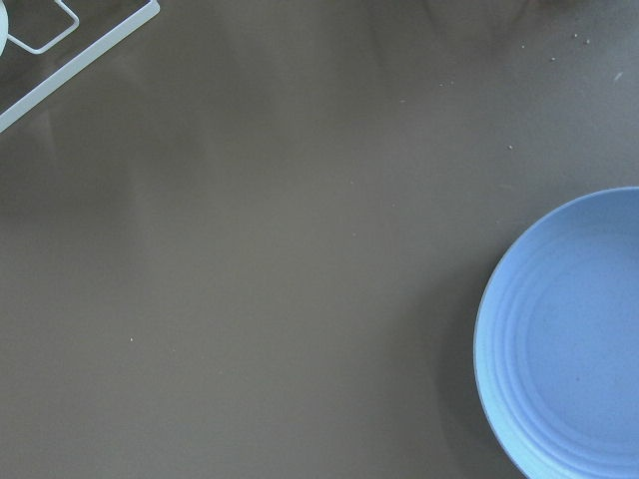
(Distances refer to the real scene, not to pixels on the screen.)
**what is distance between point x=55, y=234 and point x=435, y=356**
30.3 cm.

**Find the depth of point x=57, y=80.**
36.1 cm.

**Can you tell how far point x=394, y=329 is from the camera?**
34.2 cm.

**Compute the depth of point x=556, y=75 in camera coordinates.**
35.1 cm.

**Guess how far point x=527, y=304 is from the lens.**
33.6 cm.

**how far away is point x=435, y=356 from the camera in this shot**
34.0 cm.

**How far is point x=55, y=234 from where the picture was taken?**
35.8 cm.

